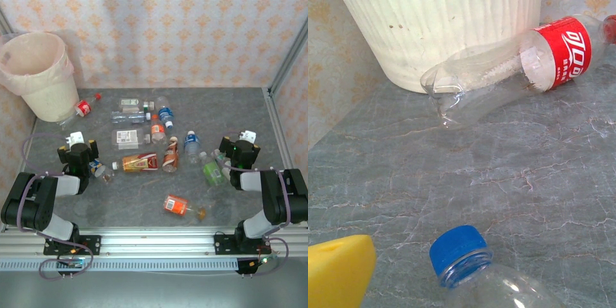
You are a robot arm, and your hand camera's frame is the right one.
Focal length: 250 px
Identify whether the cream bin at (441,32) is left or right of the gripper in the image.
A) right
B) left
B) left
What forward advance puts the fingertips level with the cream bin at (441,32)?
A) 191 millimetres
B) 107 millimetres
A) 191 millimetres
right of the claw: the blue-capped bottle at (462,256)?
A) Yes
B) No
B) No
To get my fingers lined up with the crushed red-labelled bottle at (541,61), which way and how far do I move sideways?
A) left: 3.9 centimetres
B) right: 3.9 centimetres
B) right: 3.9 centimetres
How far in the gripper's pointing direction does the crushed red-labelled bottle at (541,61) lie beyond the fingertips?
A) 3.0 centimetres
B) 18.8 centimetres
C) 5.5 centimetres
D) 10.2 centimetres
B) 18.8 centimetres
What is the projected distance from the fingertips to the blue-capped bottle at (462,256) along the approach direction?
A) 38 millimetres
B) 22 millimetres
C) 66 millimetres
B) 22 millimetres
